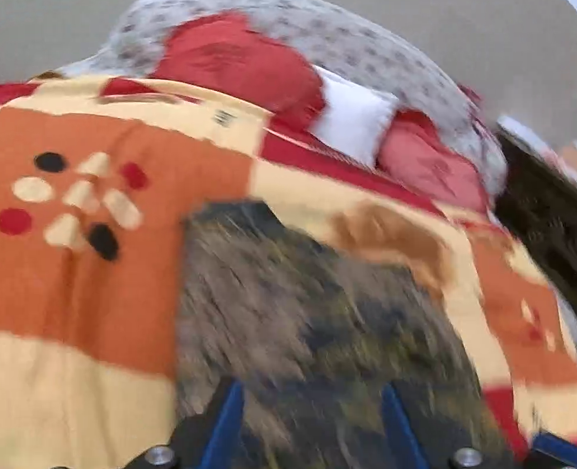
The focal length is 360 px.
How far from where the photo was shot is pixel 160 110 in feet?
1.285

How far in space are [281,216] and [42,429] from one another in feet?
0.861

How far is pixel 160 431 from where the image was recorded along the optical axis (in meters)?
0.163

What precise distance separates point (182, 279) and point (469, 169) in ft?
3.339

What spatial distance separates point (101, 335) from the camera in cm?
19.1

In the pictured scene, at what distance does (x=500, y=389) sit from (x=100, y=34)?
1.458m

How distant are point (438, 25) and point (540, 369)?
4.168 ft

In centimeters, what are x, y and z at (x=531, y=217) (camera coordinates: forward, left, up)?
(116.2, -92.5, 10.2)

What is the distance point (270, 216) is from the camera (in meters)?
0.317

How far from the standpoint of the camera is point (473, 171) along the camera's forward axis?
100.5 centimetres

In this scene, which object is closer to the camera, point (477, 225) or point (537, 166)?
point (477, 225)

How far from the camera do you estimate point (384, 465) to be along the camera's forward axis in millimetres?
160

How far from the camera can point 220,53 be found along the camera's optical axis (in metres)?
0.741

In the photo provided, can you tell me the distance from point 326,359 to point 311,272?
0.294 ft

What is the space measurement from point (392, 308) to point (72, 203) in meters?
0.272

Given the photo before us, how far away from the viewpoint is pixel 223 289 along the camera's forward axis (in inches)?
8.68

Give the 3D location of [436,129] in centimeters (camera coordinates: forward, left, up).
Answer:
(104.6, -45.9, 34.7)

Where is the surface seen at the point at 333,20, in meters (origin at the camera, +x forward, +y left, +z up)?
(0.902, -0.115, 0.621)

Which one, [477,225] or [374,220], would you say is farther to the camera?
[477,225]

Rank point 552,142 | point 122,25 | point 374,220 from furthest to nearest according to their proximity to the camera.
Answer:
1. point 552,142
2. point 122,25
3. point 374,220

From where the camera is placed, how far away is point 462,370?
23.1cm

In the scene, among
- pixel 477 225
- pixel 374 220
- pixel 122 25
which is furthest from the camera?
pixel 122 25
